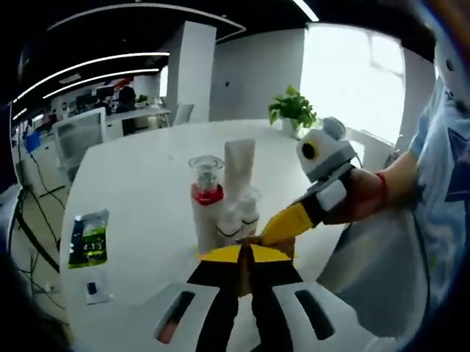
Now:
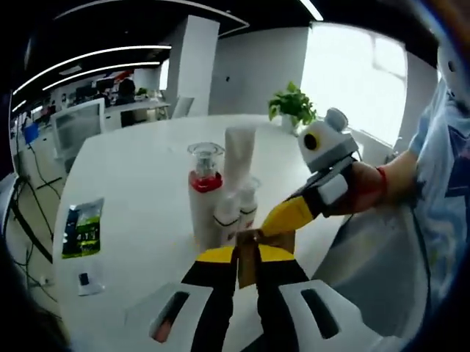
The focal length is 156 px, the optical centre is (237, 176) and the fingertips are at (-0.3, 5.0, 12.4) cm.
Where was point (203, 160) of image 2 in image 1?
[204, 174]
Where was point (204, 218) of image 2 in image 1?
[207, 229]
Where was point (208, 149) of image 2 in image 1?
[208, 163]
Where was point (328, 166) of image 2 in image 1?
[327, 175]
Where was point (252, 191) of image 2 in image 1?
[253, 202]
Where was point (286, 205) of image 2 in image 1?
[285, 212]
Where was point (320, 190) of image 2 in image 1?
[319, 196]
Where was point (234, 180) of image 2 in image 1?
[235, 191]
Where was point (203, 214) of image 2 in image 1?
[207, 226]
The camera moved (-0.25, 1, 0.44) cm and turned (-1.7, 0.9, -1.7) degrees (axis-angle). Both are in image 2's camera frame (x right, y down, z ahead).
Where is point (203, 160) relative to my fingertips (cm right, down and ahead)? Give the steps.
Same point in image 1: (204, 174)
Lens distortion: small
Corrected for the turn = (204, 174) rotated by (1.7, -0.9, 1.7) degrees = (202, 168)
Shift in y = 168 - 160 = 8 px, too small to triangulate
Depth by eye ≈ 17.4 cm
Right of the camera = (x - centre x) * depth / focal length = (203 - 237) * 17.4 / 156 = -3.8 cm
Down from the camera = (y - centre y) * depth / focal length = (160 - 176) * 17.4 / 156 = -1.8 cm
Offset = (right, down, depth) - fingertips = (-3.8, -1.8, 17.4) - (-0.3, 5.0, 12.4) = (-3.5, -6.8, 5.0) cm
Between the fingers? no
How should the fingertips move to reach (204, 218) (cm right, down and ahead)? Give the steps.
Same point in image 1: (207, 229)
Lens distortion: small
Corrected for the turn = (207, 229) rotated by (1.7, -0.9, 1.7) degrees = (203, 223)
Shift in y = 223 - 218 = 5 px, too small to triangulate
Depth by eye ≈ 20.5 cm
Right of the camera ≈ -4.6 cm
Down from the camera ≈ 5.8 cm
Offset = (right, down, depth) - fingertips = (-4.6, 5.8, 20.5) - (-0.3, 5.0, 12.4) = (-4.3, 0.8, 8.1) cm
Between the fingers? no
